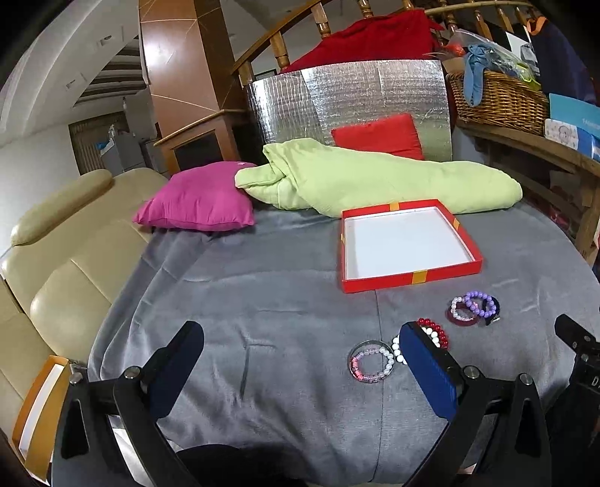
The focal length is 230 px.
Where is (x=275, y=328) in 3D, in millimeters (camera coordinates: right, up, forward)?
(-38, -115, 354)

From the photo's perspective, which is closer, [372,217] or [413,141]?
[372,217]

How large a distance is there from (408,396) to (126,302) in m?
0.66

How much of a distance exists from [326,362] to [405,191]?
467mm

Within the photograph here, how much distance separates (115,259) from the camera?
0.52 metres

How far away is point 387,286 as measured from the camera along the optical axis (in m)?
0.37

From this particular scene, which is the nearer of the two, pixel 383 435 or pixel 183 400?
pixel 383 435

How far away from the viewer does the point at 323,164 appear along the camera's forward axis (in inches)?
22.94

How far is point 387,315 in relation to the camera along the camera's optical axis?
32.4cm

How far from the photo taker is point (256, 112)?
3.311 feet

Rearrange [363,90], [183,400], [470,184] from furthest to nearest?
[363,90] > [470,184] > [183,400]

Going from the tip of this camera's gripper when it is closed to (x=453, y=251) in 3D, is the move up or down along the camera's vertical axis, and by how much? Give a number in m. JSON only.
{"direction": "up", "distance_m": 0.046}

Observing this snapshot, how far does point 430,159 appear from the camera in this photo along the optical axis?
0.96m

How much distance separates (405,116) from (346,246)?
85.7cm

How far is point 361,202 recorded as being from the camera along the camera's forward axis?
22.46 inches

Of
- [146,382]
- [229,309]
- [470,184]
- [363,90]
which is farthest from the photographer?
[363,90]

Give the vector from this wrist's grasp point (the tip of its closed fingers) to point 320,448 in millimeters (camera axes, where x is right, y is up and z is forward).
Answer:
(24, -189, 68)

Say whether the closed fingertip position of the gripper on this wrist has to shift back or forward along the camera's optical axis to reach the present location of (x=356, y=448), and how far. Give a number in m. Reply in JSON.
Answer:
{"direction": "forward", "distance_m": 0.057}

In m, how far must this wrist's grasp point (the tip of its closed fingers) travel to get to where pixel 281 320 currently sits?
0.25

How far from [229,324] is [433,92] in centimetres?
124.9

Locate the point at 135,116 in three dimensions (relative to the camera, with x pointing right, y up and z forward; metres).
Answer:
(-3.360, 2.888, 3.154)

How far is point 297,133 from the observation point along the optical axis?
1050mm

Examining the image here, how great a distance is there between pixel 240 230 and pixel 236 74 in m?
0.96

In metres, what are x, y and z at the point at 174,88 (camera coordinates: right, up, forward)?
(-0.614, 0.828, 0.778)

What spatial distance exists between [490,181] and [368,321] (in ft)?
1.79

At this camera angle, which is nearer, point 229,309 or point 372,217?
point 229,309

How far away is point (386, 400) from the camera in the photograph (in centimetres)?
22.3
